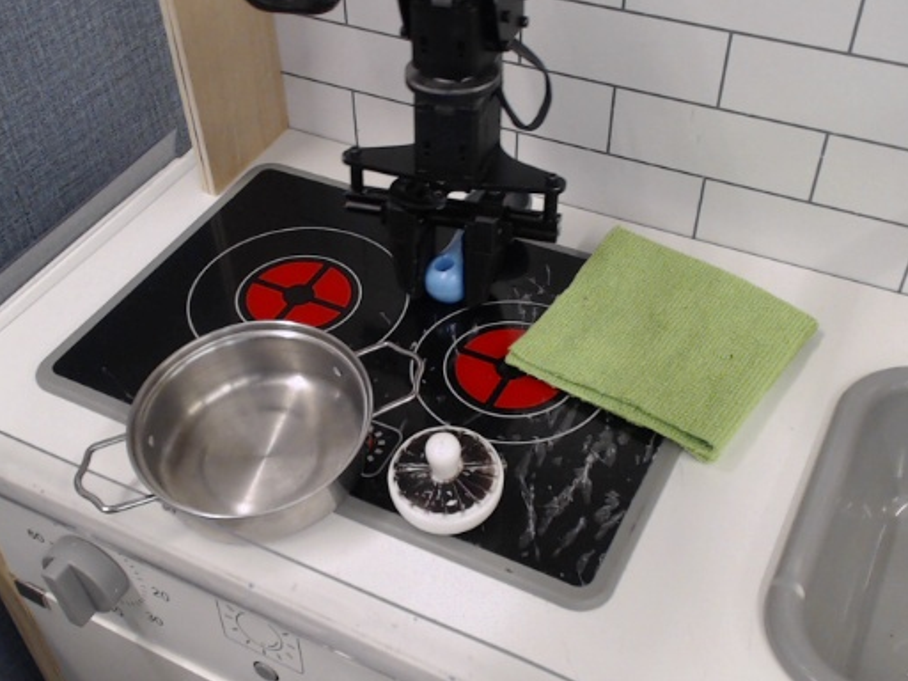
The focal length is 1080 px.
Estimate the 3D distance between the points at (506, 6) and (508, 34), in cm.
1.4
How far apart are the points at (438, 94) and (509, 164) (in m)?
0.058
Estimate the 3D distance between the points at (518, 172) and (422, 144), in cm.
4.5
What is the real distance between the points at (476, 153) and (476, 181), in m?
0.014
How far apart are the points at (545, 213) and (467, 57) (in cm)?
8.0
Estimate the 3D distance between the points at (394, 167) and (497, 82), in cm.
6.3
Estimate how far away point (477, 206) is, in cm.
49.6
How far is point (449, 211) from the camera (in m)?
0.496
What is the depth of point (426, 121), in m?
0.465
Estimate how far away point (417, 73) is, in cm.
45.3
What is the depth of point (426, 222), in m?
0.504
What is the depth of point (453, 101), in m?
0.447
